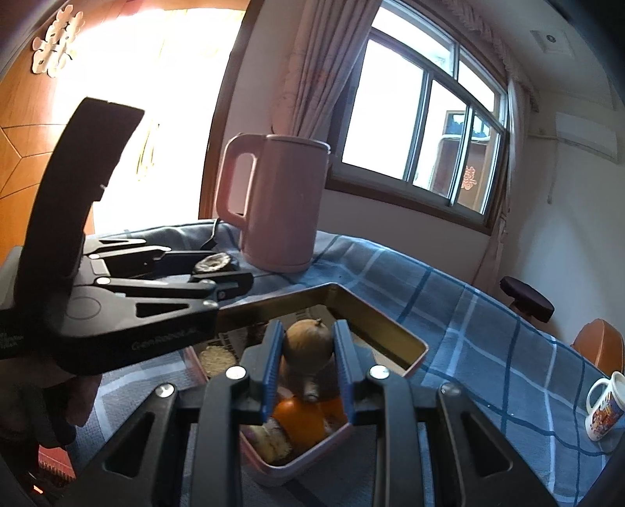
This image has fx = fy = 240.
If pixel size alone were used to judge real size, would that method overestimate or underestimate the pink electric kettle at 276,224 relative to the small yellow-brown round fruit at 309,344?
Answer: Underestimate.
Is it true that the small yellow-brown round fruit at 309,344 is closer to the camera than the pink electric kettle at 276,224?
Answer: Yes.
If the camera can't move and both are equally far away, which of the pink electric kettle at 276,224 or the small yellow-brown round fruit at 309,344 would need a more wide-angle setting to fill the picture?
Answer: The pink electric kettle.
